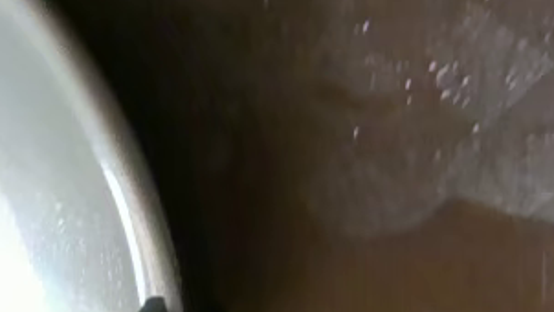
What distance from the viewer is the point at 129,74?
0.298 ft

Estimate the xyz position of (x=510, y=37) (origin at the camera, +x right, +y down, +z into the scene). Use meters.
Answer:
(0.030, -0.016, 0.081)

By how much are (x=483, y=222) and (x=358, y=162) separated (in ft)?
0.062

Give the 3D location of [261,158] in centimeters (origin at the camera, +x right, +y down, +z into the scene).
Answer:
(-0.3, 0.0, 9.2)

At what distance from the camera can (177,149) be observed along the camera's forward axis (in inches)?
3.69

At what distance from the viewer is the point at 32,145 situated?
0.096m

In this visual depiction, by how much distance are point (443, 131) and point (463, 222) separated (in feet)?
0.046

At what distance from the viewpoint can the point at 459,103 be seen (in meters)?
0.085

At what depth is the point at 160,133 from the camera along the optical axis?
3.66 inches

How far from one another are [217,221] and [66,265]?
30 millimetres

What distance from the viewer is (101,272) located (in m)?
0.102

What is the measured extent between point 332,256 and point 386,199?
0.012 metres

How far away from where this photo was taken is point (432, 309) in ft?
0.314

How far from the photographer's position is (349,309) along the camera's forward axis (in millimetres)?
98

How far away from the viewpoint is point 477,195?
89 mm

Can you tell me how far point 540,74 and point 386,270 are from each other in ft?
0.116

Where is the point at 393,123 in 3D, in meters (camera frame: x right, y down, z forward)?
(0.016, -0.005, 0.087)
